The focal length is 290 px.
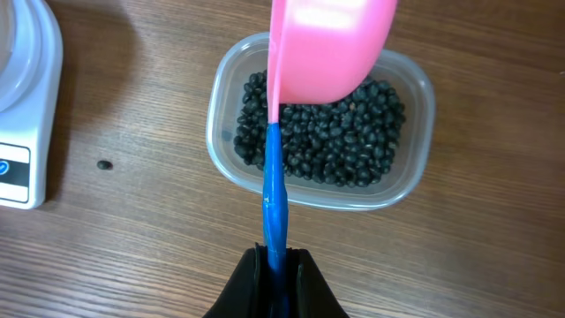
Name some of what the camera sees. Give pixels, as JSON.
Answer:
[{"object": "clear rounded-rectangular tub", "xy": [221, 132]}, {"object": "pink scoop", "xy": [331, 44]}]

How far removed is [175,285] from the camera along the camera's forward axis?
0.937ft

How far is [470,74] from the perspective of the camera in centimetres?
27.4

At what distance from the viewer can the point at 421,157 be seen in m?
0.202

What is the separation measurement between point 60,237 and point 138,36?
0.219 m

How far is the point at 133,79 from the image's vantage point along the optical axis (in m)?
0.286

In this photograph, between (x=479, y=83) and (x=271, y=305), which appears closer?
(x=271, y=305)

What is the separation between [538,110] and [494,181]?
7.9 cm

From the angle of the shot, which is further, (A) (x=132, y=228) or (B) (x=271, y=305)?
(A) (x=132, y=228)

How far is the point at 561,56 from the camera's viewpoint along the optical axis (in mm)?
271

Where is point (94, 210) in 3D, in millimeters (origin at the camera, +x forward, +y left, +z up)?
(288, 188, -53)

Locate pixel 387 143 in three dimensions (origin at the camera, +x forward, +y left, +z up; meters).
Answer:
(0.230, -0.087, 0.012)

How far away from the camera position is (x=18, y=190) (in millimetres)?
272

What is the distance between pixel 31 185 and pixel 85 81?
0.113 metres

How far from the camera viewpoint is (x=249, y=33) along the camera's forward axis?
0.281 metres

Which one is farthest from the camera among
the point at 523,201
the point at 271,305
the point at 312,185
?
the point at 523,201

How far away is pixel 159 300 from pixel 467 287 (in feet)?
0.998

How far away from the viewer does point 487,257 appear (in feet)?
0.899
